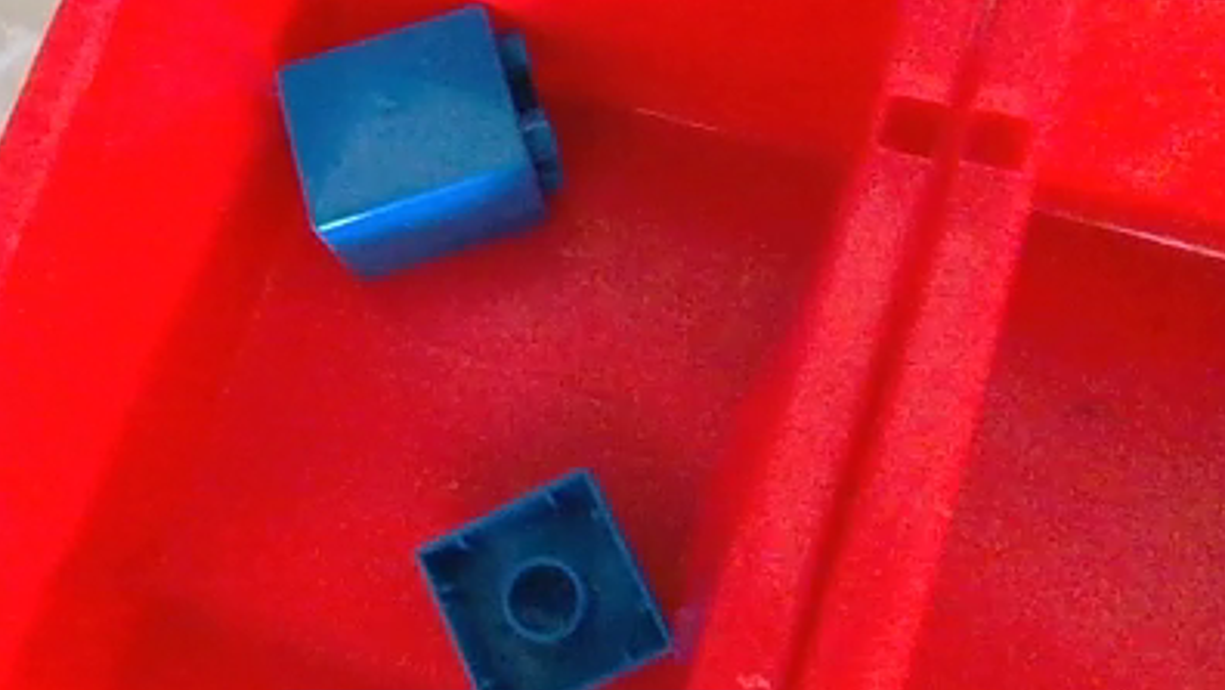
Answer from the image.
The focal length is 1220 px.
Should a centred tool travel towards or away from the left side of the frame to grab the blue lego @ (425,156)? towards
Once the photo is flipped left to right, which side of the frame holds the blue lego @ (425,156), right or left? right
